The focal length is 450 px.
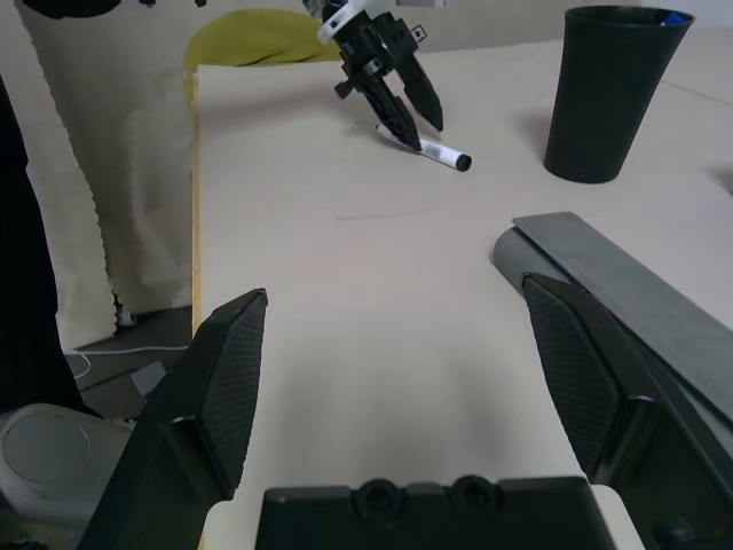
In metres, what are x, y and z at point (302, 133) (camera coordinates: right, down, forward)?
(-0.059, -0.144, 0.463)

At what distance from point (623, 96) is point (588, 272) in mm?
169

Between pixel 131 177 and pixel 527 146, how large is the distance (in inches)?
36.05

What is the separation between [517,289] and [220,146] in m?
0.32

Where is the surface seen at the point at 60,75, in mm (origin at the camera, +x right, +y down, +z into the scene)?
(-591, -391, 873)

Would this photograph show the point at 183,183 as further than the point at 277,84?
Yes

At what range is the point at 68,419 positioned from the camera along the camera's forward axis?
32.1 cm

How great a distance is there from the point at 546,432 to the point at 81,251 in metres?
1.12

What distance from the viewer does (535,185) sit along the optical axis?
14.58 inches

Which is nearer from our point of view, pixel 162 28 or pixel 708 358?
pixel 708 358

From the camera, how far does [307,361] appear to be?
228mm

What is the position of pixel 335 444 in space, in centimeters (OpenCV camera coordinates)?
(-1.1, 7.3, 19.1)

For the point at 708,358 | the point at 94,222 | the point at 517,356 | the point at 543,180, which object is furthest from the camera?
the point at 94,222

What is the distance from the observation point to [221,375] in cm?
9.4

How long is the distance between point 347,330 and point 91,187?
1.00 m

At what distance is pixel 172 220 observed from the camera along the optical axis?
1.11 meters

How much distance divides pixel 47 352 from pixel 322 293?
70.0cm

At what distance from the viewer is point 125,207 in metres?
1.06

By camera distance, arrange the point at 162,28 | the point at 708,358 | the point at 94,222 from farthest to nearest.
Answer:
the point at 94,222, the point at 162,28, the point at 708,358

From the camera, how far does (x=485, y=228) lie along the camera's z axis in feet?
1.05

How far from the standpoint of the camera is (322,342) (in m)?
0.24

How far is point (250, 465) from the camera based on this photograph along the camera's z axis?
184 mm

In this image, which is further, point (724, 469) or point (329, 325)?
point (329, 325)
